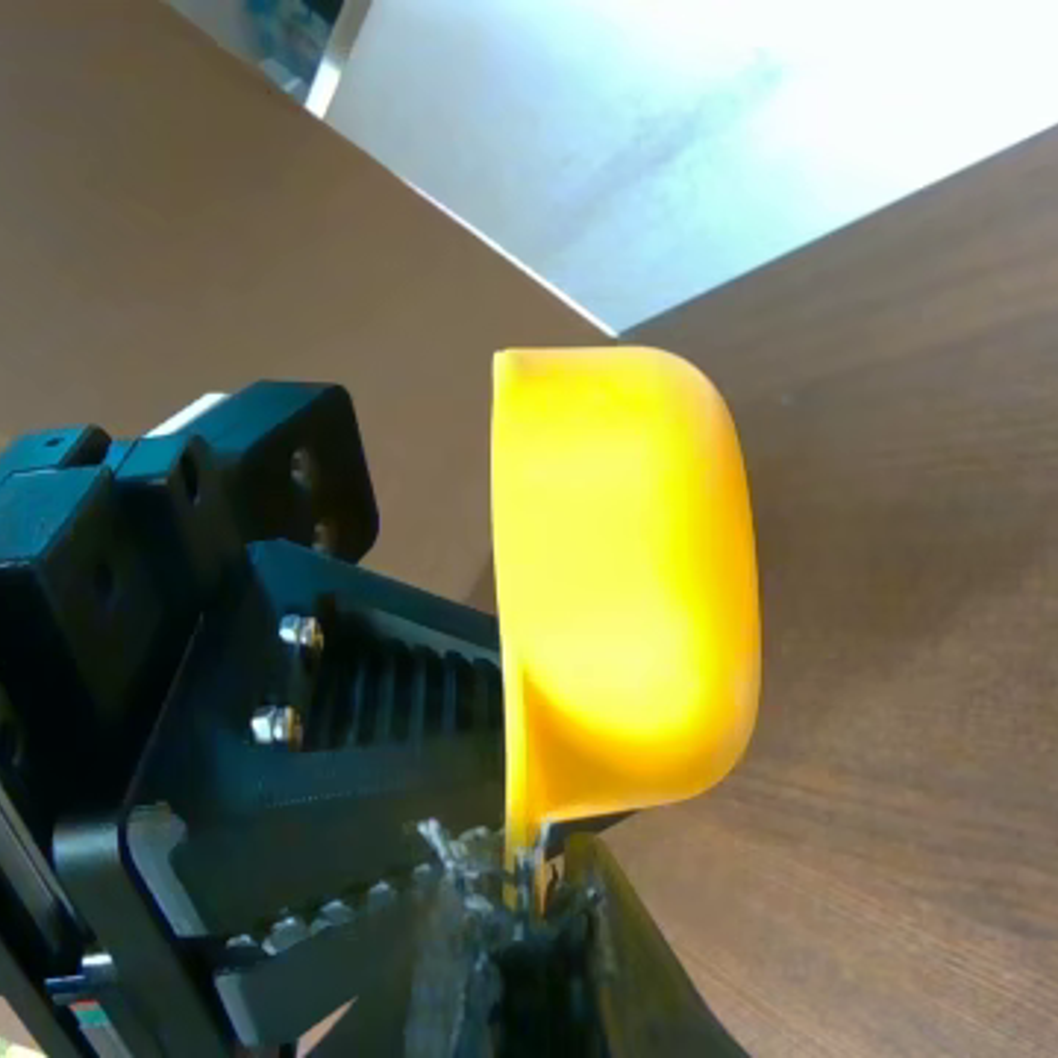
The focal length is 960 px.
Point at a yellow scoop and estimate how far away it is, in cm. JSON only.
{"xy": [621, 486], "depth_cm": 10.1}
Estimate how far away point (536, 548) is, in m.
0.099
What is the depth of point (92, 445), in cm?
14.5
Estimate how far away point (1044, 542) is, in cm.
36.9
